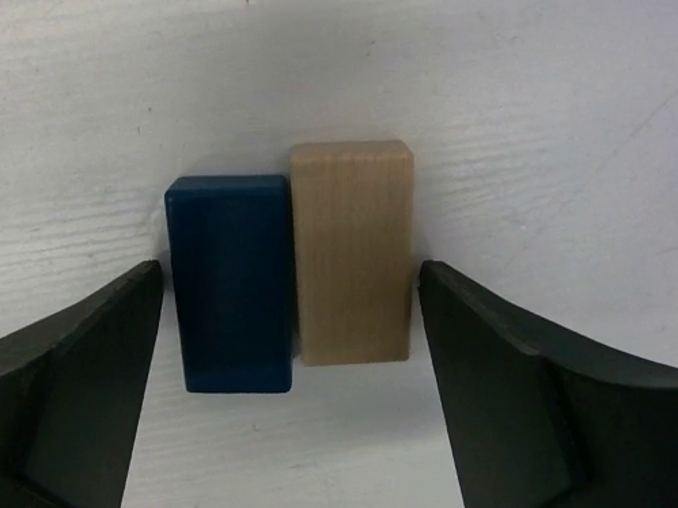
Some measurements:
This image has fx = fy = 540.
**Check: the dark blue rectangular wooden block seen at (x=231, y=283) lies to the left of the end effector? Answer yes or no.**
Yes

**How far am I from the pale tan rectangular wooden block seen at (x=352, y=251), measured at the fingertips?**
Around 2.2 centimetres

